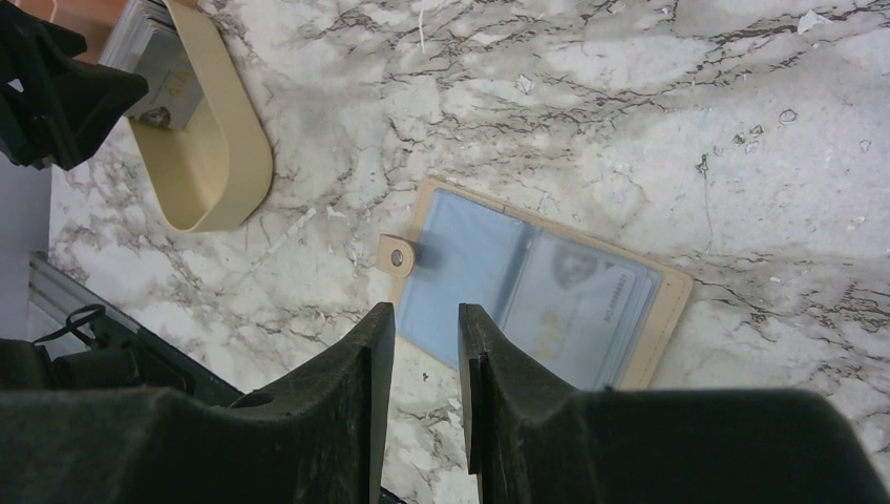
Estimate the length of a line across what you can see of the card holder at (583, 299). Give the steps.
Real size ~ 16.1 cm
Opposite edges: (380, 246), (660, 356)
Size in pixels = sqrt((660 - 380)**2 + (356 - 246)**2) = 301 px
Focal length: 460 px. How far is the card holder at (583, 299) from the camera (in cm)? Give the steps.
Depth = focal length * real size / size in pixels = 460 * 16.1 / 301 = 24.6 cm
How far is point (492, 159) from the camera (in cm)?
25.8
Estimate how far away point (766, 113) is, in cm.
19.2
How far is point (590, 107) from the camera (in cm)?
22.9
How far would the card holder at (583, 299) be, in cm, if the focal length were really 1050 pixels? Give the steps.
Depth = focal length * real size / size in pixels = 1050 * 16.1 / 301 = 56.2 cm
